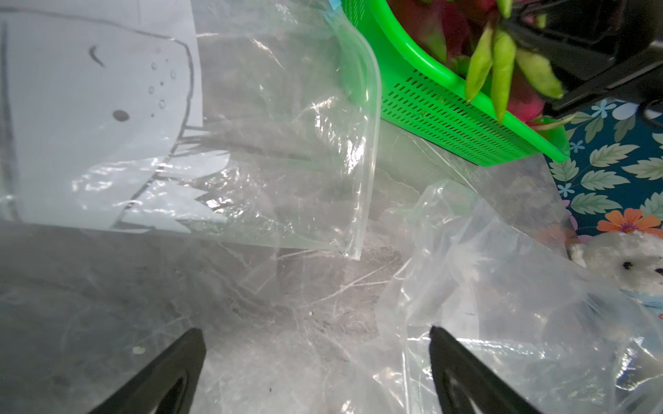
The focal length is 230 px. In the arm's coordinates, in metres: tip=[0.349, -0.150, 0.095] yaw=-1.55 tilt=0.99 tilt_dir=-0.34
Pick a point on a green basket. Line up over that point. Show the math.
Green basket: pixel (424, 104)
Where the gripper would land: (264, 332)
Error right in the picture ≈ 0.142 m
Error up in the picture ≈ 0.214 m
Picture right, in the arm's axes = (cos(yaw), sin(yaw)) = (cos(-1.55), sin(-1.55)) = (0.021, -1.000)
Picture up, in the arm's axes = (-sin(yaw), cos(yaw)) = (1.000, 0.021)
Move = error right × picture right + error up × picture up = 0.142 × (0.021, -1.000) + 0.214 × (1.000, 0.021) = (0.217, -0.138) m
Target = tip + move = (0.349, -0.150) + (0.217, -0.138) = (0.566, -0.288) m
Length of the move = √(0.217² + (-0.138)²) = 0.257 m
Lined up before the move (within 0.02 m)? 0.257 ≥ 0.02, so no
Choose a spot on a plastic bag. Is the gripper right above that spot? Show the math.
Plastic bag: pixel (192, 118)
Where the gripper would land: (264, 332)
Error right in the picture ≈ -0.065 m
Error up in the picture ≈ 0.088 m
Picture right, in the arm's axes = (cos(yaw), sin(yaw)) = (cos(-1.55), sin(-1.55)) = (0.021, -1.000)
Picture up, in the arm's axes = (-sin(yaw), cos(yaw)) = (1.000, 0.021)
Move = error right × picture right + error up × picture up = -0.065 × (0.021, -1.000) + 0.088 × (1.000, 0.021) = (0.087, 0.067) m
Target = tip + move = (0.349, -0.150) + (0.087, 0.067) = (0.436, -0.083) m
Length of the move = √(0.087² + 0.067²) = 0.110 m
Lined up (within 0.02 m)? 0.110 ≥ 0.02, so no
